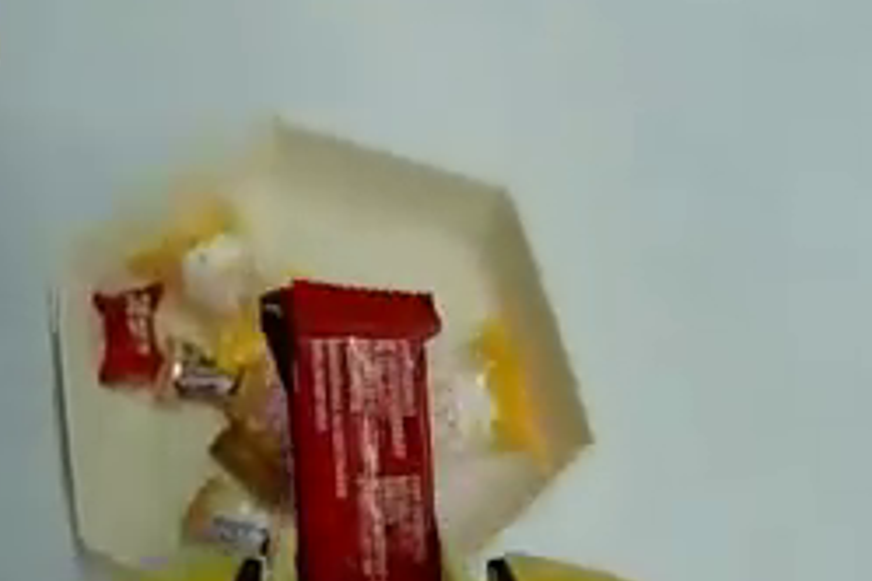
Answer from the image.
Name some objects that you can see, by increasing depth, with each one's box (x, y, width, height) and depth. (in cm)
- yellow snack package: [182, 476, 95, 80]; 26.4 cm
- yellow snack package: [431, 315, 112, 147]; 29.0 cm
- beige hexagonal tray: [53, 122, 539, 445]; 34.2 cm

